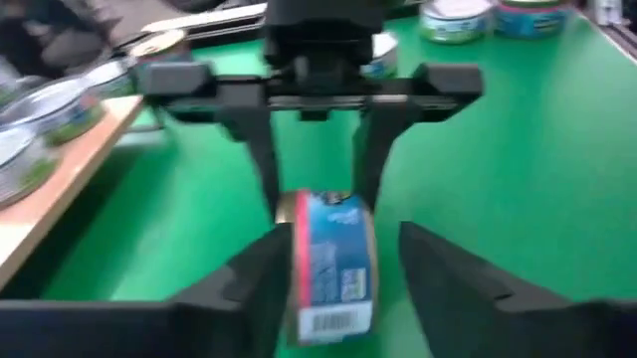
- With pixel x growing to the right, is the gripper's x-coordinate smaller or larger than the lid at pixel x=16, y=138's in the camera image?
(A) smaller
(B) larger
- (B) larger
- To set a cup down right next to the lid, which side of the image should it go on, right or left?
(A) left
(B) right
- (A) left
